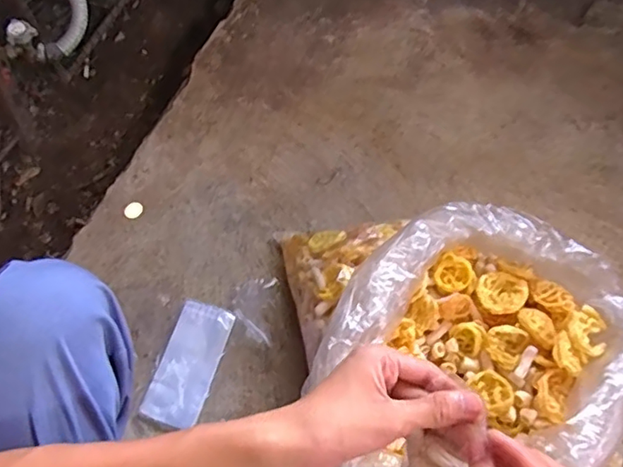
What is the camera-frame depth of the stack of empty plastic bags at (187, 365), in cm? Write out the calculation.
Opposite edges: (215, 306), (162, 428)
True span across the view ≈ 17.1 cm
Span in the image = sqrt((215 - 162)^2 + (428 - 306)^2) = 133 px
Focal length ≈ 550 px
Distance = focal length * true span / span in the image = 550 * 17.1 / 133 = 70.7 cm
